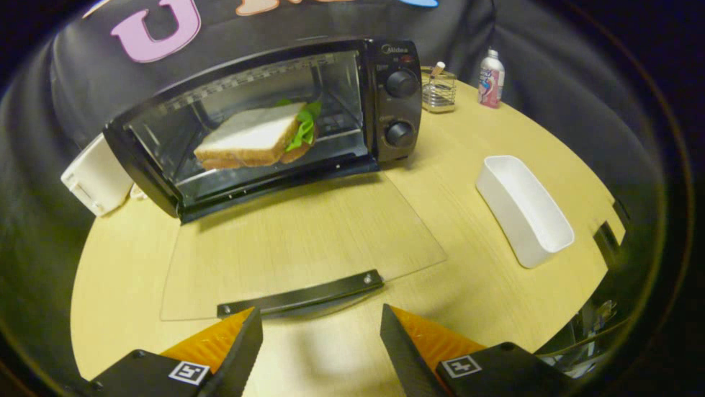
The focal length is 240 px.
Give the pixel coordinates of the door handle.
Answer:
(300, 293)

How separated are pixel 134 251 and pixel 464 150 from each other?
0.566 meters

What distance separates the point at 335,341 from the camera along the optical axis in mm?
170

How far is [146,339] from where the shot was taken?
14.3cm

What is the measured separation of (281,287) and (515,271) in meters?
0.257

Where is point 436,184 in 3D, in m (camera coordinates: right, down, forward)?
(0.117, -0.025, 0.313)

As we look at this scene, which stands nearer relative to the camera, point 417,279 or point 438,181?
point 417,279

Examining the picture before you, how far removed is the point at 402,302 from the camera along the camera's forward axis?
0.201 m

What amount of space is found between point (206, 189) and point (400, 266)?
0.243 meters

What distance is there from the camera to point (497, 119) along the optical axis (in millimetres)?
445

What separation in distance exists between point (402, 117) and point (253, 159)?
164 millimetres

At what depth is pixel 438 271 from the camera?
223mm

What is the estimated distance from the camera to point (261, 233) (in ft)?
0.845

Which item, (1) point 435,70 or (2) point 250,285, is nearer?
(2) point 250,285

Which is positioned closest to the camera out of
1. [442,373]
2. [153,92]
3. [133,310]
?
[442,373]

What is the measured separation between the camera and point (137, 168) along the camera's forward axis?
0.174m

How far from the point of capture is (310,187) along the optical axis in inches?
12.26

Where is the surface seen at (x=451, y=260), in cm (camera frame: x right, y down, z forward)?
(10.8, 7.3, 23.1)
